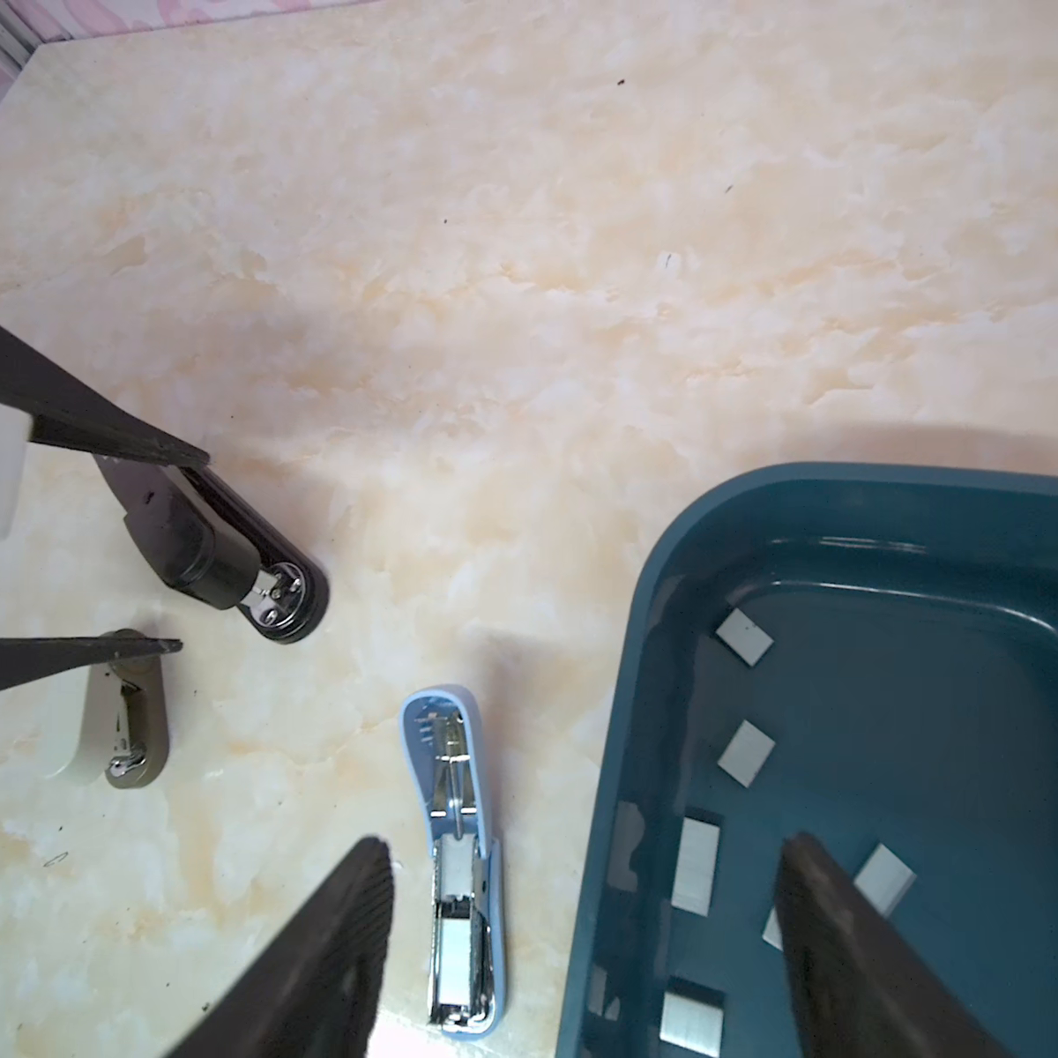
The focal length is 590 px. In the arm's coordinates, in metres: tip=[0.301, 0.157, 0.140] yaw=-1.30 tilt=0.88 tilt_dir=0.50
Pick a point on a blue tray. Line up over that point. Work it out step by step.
Blue tray: pixel (1051, 692)
Going straight down, the gripper lands at: (661, 823)
Error right in the image ≈ 0.128 m
Error up in the image ≈ 0.036 m
Image right, in the arm's axes = (cos(yaw), sin(yaw)) = (cos(-1.30), sin(-1.30)) = (0.267, -0.964)
Image up, in the arm's axes = (-sin(yaw), cos(yaw)) = (0.964, 0.267)
Move = error right · image right + error up · image up = 0.128 · (0.267, -0.964) + 0.036 · (0.964, 0.267) = (0.069, -0.114) m
New position = tip + move = (0.301, 0.157) + (0.069, -0.114) = (0.370, 0.043) m
Distance to move = √(0.069² + (-0.114)²) = 0.133 m
Lined up before the move (within 0.02 m)? 0.133 ≥ 0.02, so no
